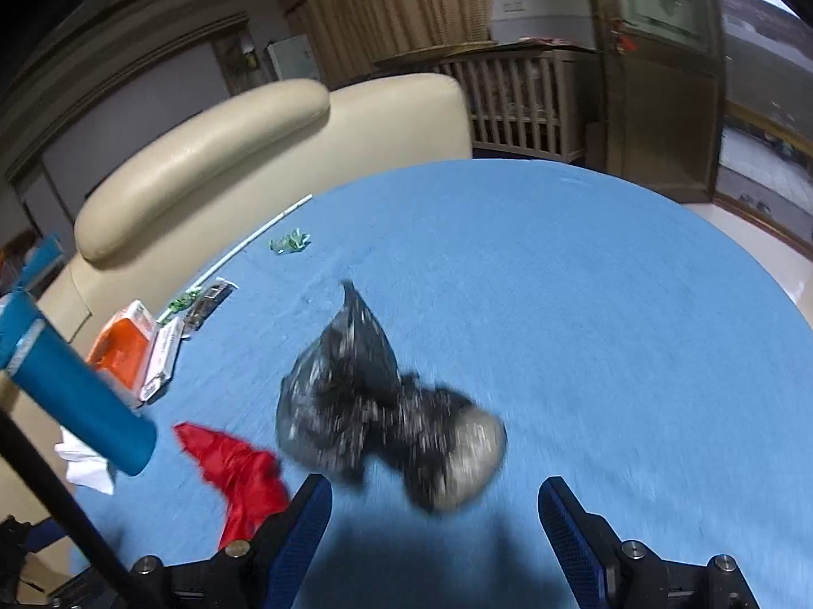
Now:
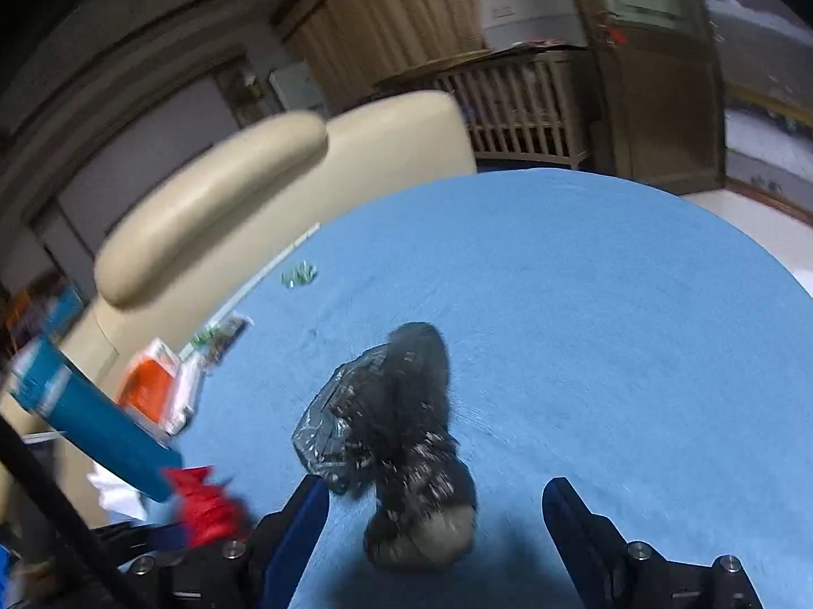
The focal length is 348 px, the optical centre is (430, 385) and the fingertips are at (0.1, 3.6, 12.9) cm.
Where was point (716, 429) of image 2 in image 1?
[714, 425]
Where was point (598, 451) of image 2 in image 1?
[605, 437]
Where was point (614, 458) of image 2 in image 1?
[620, 445]
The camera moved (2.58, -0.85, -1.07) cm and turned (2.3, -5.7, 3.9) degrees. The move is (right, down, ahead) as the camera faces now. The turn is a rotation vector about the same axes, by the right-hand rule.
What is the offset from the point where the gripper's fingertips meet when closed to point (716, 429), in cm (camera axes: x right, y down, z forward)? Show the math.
Match in image 1: (714, 425)
Lens distortion: too large to triangulate
Depth by eye ≈ 15.8 cm
Right of the camera ≈ 17.5 cm
Down from the camera ≈ 2.7 cm
From the fingertips = (right, down, depth) - fingertips = (17.5, 2.7, 15.8) - (0.1, 3.6, 12.9) = (17.4, -0.9, 2.9) cm
Would the fingertips close on that exact spot? no
